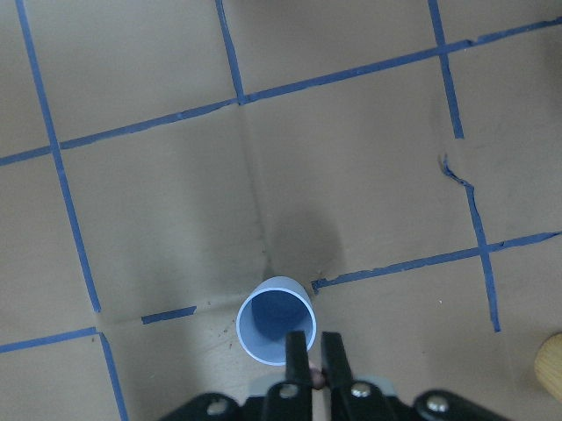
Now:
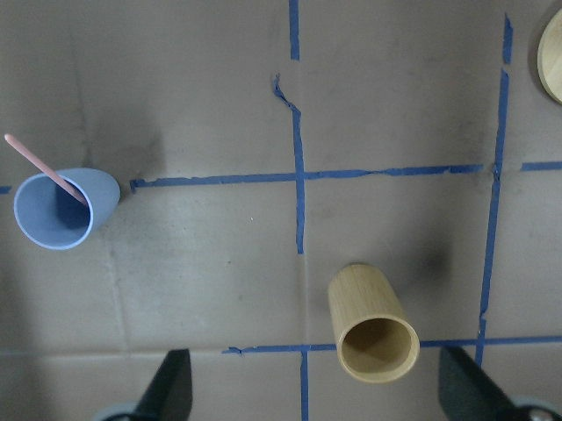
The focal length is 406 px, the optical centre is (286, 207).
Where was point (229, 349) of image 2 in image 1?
out of view
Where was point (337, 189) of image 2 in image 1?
[525, 256]
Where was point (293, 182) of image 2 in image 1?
[478, 257]
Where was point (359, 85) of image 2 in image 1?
[528, 150]
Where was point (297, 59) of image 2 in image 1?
[461, 137]
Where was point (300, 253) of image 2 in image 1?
[497, 330]
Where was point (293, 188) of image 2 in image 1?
[479, 263]
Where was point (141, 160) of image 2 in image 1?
[321, 261]
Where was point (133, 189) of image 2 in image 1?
[316, 289]
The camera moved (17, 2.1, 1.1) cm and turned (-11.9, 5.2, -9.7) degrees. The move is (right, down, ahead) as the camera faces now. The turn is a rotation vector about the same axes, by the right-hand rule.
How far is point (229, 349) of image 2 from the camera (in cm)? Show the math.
Match in image 1: out of view, so can't triangulate
Estimated depth ≈ 55.6 cm
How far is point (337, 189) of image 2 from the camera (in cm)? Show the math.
Match in image 1: (525, 256)
Lens distortion: small
Corrected for the turn = (525, 256) rotated by (11.9, -5.2, 9.7) degrees = (471, 206)
Parallax in x = 471 - 337 = 134 px
Pixels from centre = 471 - 286 = 185 px
Depth = (focal length * move right - pixels from centre * move ahead) / parallax = (406 * 17 - 185 * 1.1) / 134 = (6902 - 203.5) / 134 = 6698.5 / 134 = 50.0 cm
